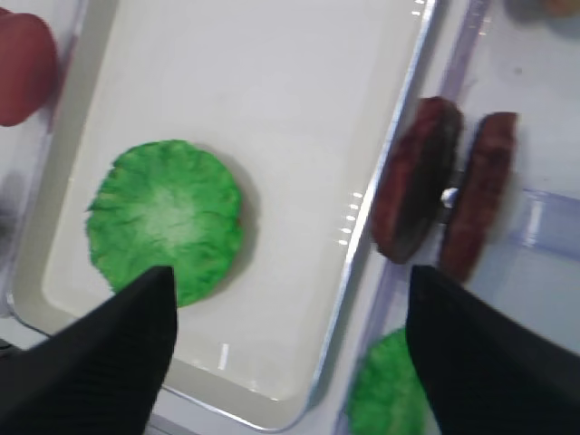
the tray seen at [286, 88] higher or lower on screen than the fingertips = higher
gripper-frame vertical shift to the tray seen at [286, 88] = 3 cm up
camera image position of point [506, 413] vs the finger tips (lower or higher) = lower
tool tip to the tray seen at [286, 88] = 22 cm
